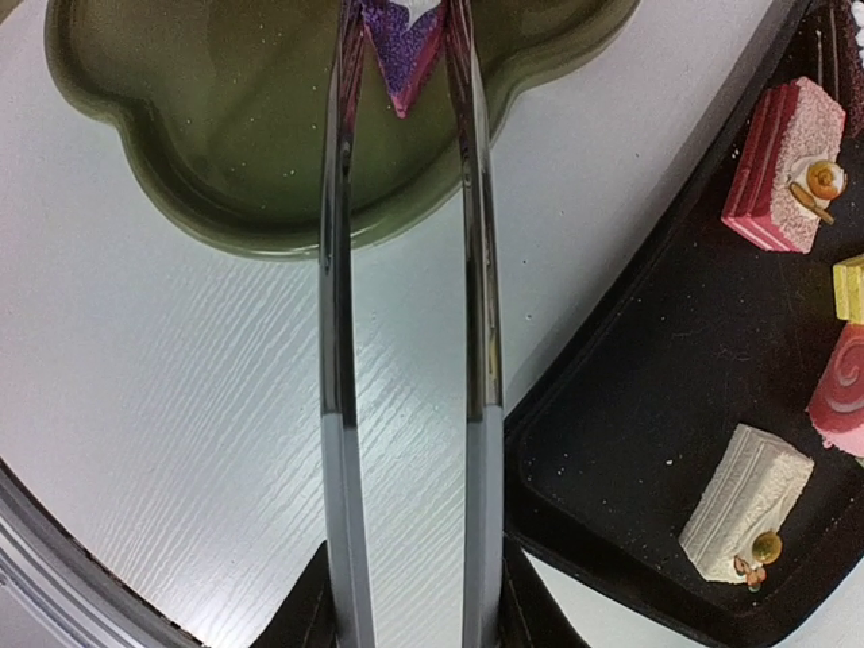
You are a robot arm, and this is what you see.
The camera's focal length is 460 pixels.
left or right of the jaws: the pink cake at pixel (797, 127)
right
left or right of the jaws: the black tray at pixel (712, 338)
right
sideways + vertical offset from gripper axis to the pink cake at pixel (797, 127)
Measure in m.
right: 0.138, then up: 0.099
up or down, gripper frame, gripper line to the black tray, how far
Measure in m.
up: 0.008
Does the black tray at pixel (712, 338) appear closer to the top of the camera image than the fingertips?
yes
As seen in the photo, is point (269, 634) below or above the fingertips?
below
